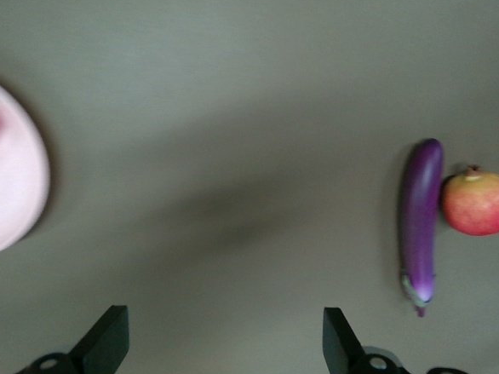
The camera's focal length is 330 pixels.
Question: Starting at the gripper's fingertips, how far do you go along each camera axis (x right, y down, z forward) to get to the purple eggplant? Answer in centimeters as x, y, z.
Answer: [21.2, -7.1, 21.6]

